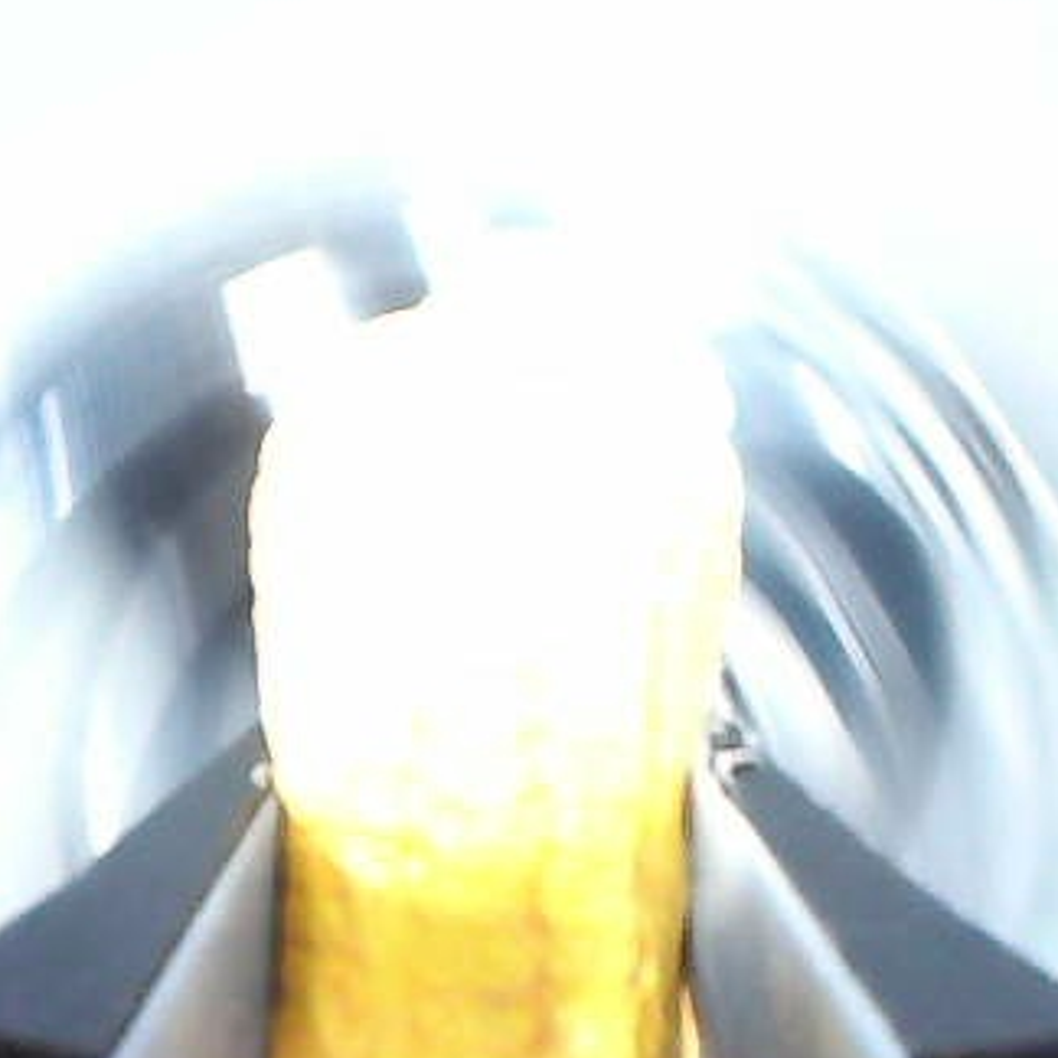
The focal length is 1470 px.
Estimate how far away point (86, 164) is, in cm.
51.4
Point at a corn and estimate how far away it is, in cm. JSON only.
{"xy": [497, 504], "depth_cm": 10.0}
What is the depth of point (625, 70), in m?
0.508
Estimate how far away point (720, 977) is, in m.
0.117
